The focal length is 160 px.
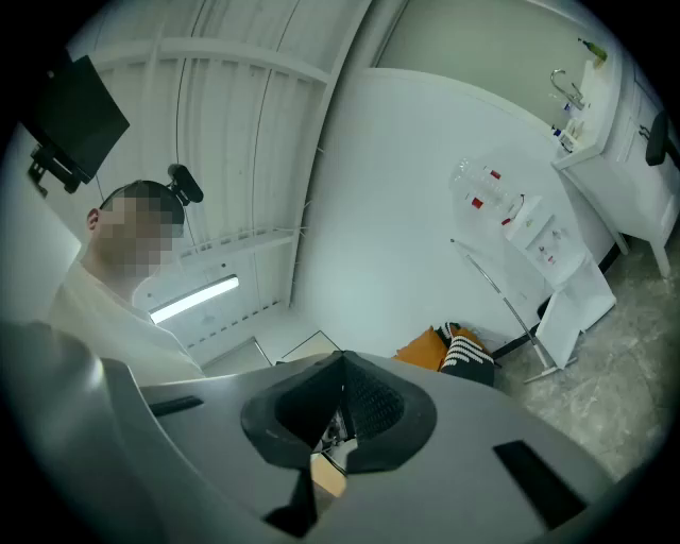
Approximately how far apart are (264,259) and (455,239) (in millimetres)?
2441

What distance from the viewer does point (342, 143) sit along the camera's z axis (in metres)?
1.378

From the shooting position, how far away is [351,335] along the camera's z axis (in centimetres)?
240.5

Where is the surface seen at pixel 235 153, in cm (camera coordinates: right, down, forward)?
(-101.8, -113.5, 114.0)

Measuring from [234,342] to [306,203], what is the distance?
2.979m

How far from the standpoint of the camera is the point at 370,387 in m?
0.078

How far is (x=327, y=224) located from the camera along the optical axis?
6.339 ft

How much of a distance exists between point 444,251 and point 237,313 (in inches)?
131.31

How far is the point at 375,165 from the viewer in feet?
4.147

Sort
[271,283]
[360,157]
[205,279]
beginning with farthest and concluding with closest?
1. [271,283]
2. [205,279]
3. [360,157]

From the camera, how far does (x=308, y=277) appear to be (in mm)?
2657

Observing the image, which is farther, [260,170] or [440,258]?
[260,170]

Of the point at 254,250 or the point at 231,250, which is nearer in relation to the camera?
the point at 231,250

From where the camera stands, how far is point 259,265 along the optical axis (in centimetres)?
235.8

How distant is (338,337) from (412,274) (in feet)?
6.045

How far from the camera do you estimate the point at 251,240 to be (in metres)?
1.899

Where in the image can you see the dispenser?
(531,228)

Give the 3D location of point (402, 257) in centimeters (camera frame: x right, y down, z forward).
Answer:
(54.7, -14.5, 142.9)
